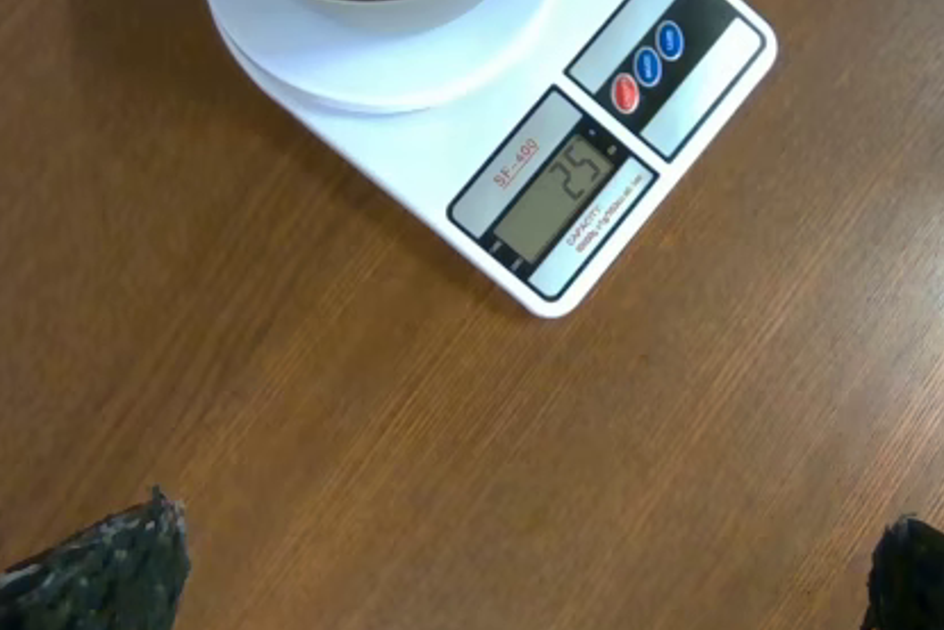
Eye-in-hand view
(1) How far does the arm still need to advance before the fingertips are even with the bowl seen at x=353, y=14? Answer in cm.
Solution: 18.7
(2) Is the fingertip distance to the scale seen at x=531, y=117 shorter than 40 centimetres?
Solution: yep
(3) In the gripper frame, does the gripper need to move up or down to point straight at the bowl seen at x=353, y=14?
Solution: up
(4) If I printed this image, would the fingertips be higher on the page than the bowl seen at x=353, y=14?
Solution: nope
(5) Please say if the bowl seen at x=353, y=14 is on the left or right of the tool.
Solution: left
